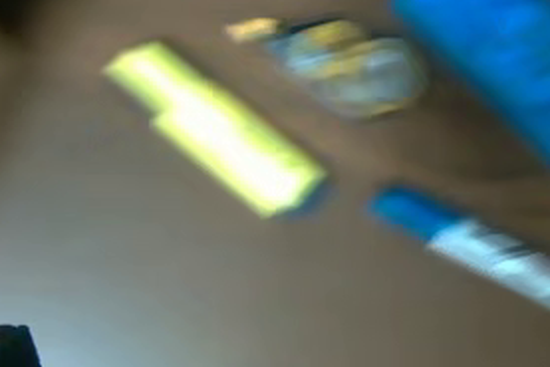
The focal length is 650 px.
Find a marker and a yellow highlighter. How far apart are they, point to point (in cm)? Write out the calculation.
Marker: pixel (479, 246), depth: about 32.3 cm
Yellow highlighter: pixel (205, 120), depth: about 31.3 cm
Gap across the image: about 14.9 cm
Depth gap = 32.3 - 31.3 = 1.0 cm
Distance = sqrt(gap across the image^2 + depth gap^2) = sqrt(14.9^2 + 1.0^2) = 14.9 cm
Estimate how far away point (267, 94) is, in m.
0.335
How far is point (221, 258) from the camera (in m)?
0.317
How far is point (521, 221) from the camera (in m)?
0.342
